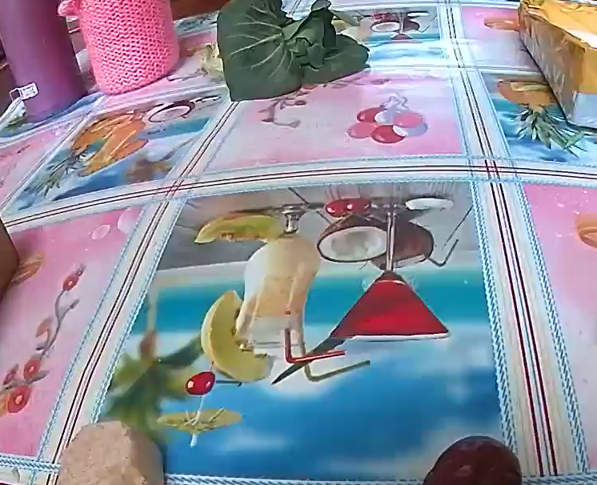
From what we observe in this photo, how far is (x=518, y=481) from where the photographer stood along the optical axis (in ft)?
0.291

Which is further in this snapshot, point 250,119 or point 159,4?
point 159,4

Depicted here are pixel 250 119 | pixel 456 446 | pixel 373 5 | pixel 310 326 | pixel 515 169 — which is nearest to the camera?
pixel 456 446

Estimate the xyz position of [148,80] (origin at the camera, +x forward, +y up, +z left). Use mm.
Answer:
(395, 142, 132)

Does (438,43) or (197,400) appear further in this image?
(438,43)

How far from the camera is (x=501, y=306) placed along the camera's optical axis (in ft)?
0.473

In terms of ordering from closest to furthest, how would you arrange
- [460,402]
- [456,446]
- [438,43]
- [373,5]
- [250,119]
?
[456,446] < [460,402] < [250,119] < [438,43] < [373,5]

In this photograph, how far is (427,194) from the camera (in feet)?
0.642

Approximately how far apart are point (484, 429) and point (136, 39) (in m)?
0.385

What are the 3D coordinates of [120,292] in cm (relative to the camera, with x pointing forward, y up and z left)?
(18.6, -1.6, 7.1)

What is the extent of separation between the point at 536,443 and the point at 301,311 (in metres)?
0.083

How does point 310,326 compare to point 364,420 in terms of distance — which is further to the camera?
point 310,326

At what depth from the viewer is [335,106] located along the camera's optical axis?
0.915ft

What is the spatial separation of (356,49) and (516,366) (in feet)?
0.910

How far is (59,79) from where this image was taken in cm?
40.9

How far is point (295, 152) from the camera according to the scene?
0.791 feet

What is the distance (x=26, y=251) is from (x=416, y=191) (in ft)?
0.642

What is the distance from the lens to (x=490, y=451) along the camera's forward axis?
0.092 meters

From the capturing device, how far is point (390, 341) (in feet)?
0.466

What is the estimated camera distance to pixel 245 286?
17.3cm

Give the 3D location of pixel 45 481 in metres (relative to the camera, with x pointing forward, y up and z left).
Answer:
(0.127, -0.066, 0.084)

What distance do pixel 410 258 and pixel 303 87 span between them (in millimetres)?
185

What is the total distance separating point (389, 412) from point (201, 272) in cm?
9.2
